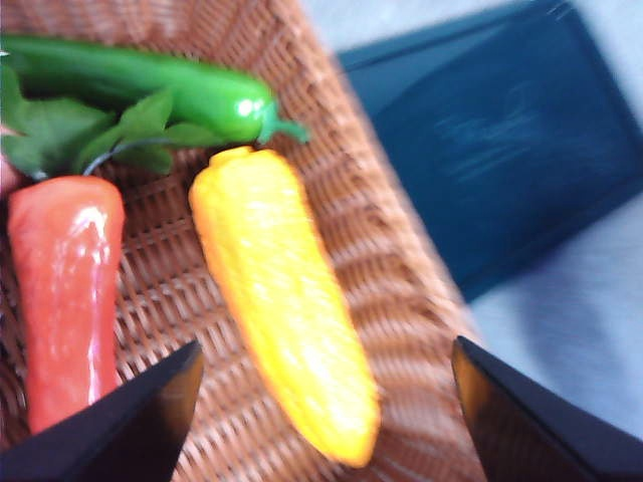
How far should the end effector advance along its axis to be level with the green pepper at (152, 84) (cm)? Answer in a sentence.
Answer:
The along-axis distance from the fingertips to the green pepper at (152, 84) works out to 9.7 centimeters.
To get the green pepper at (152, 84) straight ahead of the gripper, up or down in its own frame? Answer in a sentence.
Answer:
In the end effector's frame, pointing straight at the green pepper at (152, 84) requires the gripper to move up.
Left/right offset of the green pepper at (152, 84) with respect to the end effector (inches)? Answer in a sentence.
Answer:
Relative to the jaws, the side-to-side position of the green pepper at (152, 84) is 2.9 inches to the left.
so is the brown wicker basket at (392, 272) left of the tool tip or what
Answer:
no
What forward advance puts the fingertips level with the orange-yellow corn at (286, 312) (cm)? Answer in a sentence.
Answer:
Along the gripper's pointing direction, the orange-yellow corn at (286, 312) lies ahead of the fingertips by 5.4 centimeters.
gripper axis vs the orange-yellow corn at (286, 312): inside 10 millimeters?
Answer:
no
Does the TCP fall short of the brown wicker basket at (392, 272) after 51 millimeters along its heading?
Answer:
yes
